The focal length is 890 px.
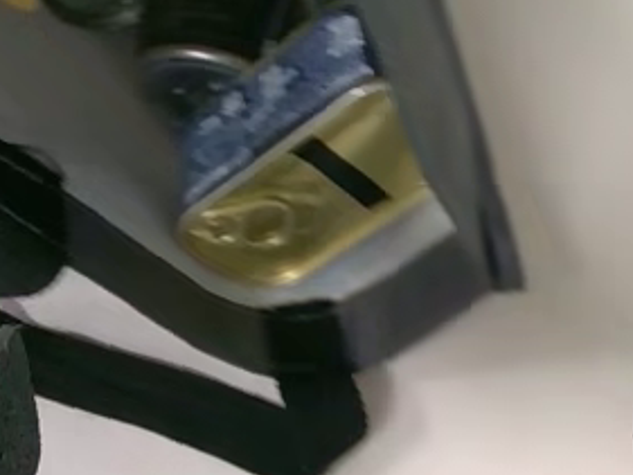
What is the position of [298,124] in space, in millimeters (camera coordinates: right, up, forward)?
(-5, 36, 288)

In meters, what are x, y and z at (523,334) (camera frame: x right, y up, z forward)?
(0.076, -0.035, 0.318)

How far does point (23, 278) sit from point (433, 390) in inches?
5.71

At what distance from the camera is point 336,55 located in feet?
0.95

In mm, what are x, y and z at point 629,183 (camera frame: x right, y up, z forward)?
(122, 21, 338)

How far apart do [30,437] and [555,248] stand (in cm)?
24.9

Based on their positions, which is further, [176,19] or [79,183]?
[176,19]

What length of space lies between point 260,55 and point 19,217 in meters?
0.11

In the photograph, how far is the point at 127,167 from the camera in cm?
30.4

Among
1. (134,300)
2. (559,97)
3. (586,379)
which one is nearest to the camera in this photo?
(134,300)

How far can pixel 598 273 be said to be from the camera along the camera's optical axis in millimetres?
324

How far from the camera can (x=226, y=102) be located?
31.6 centimetres

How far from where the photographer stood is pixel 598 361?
0.31 meters

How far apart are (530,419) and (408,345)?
0.169 feet

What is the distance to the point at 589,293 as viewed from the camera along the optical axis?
1.054 feet

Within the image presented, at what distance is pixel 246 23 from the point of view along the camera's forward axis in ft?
1.05

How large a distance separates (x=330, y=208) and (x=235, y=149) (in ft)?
0.13

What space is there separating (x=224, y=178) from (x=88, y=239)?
5.4 cm

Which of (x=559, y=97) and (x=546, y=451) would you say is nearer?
(x=546, y=451)

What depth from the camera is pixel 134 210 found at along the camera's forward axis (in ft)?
0.95

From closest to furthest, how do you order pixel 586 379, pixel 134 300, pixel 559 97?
pixel 134 300
pixel 586 379
pixel 559 97

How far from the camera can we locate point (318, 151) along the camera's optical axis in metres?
0.29
